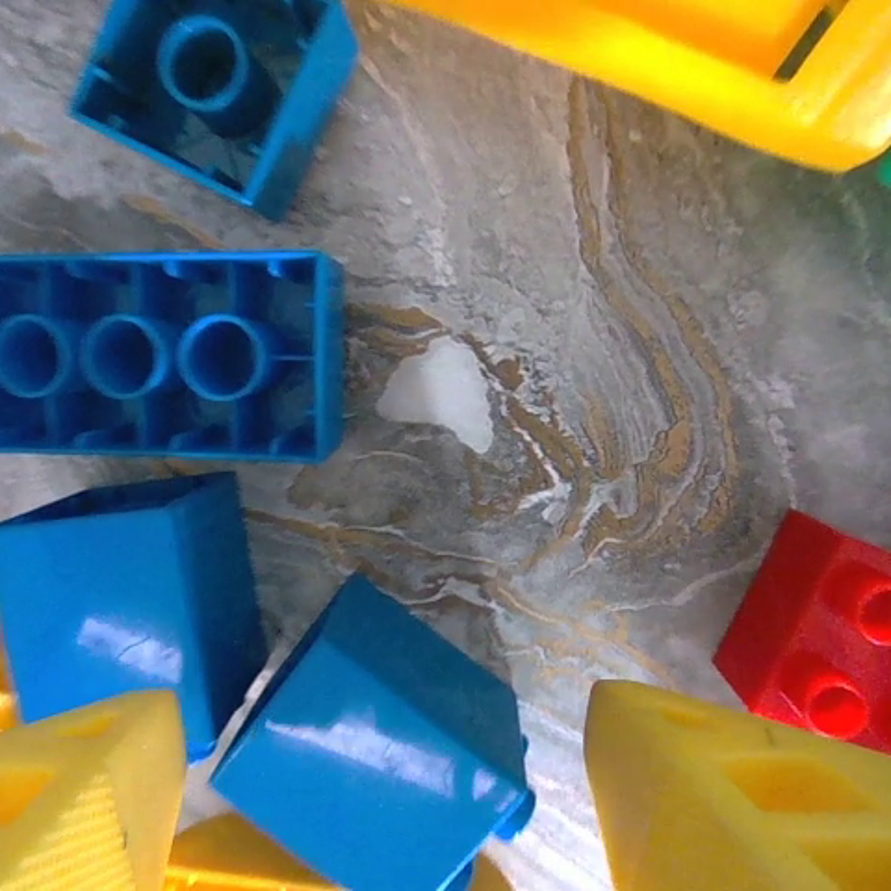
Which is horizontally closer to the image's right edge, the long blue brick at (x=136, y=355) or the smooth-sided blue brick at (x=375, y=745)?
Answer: The smooth-sided blue brick
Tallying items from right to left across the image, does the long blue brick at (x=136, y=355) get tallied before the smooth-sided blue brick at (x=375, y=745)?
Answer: No
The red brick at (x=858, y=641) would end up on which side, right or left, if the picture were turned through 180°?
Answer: Left
